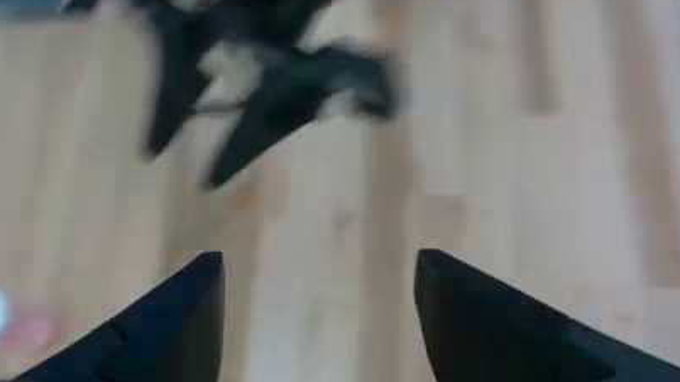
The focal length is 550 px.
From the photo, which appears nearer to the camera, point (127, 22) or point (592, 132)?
point (127, 22)

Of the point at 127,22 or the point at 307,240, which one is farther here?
the point at 307,240

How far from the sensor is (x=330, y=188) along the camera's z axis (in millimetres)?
507

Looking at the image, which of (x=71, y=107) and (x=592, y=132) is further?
(x=592, y=132)

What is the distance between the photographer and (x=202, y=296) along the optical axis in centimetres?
8.2

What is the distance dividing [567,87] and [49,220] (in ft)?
1.506

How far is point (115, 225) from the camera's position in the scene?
1.132 feet

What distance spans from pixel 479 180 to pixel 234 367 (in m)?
0.267

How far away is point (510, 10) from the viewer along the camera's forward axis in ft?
1.871

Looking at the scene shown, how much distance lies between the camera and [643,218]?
1.586ft

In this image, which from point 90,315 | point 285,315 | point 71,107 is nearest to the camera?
point 90,315

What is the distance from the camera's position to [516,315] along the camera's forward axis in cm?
8.0

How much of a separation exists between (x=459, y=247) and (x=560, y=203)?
0.094 m

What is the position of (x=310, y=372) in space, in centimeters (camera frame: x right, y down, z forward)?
(-2.5, 14.7, 44.7)

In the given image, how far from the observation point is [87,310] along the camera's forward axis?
1.064 ft

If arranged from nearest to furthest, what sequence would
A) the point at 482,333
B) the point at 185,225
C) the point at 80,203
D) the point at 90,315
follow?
1. the point at 482,333
2. the point at 90,315
3. the point at 80,203
4. the point at 185,225

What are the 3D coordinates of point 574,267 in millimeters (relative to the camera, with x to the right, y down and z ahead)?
(187, 62, 470)

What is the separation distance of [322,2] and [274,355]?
28.6 cm

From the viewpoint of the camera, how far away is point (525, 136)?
51.7 cm

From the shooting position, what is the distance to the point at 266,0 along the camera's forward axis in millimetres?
282

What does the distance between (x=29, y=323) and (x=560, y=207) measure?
420 millimetres

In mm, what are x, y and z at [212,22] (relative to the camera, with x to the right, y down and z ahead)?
(-74, -97, 306)

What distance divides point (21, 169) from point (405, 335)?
320mm
